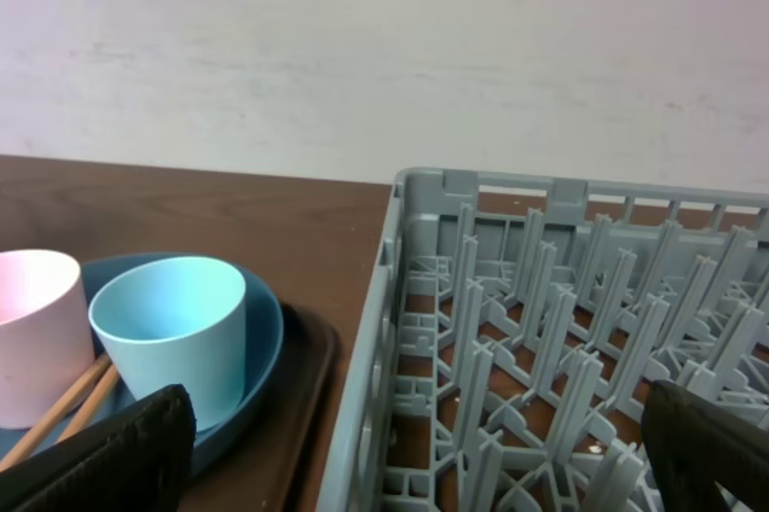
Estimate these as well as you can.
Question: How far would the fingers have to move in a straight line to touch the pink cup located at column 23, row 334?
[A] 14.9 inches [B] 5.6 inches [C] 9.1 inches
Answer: [C] 9.1 inches

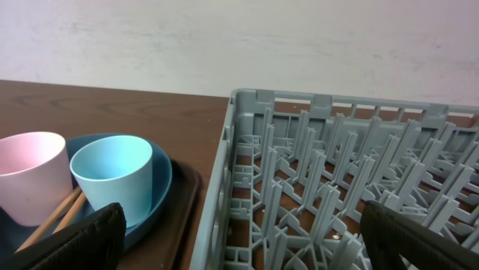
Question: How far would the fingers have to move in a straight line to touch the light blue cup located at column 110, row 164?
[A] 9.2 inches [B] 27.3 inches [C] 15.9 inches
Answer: [A] 9.2 inches

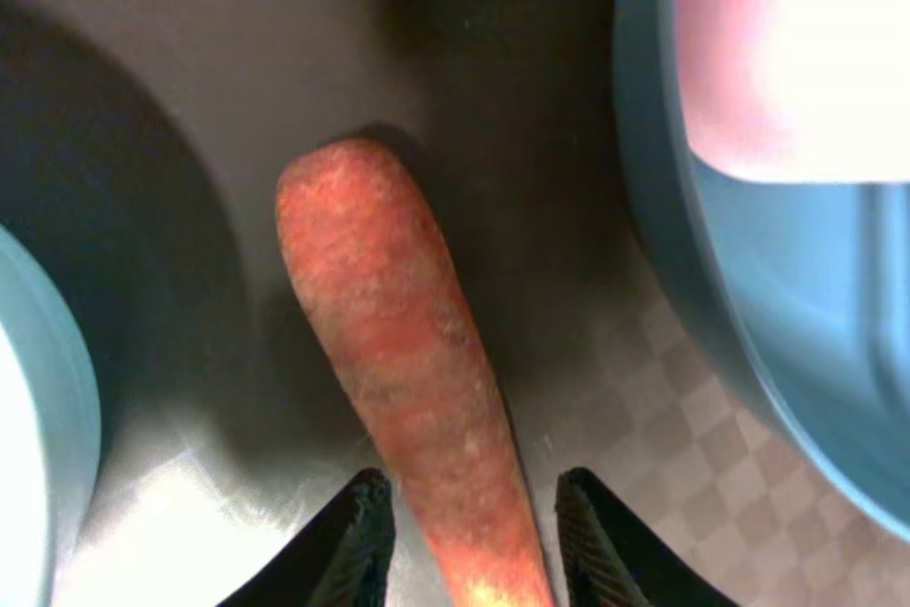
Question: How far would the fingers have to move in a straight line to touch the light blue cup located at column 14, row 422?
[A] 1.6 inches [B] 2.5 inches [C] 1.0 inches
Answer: [B] 2.5 inches

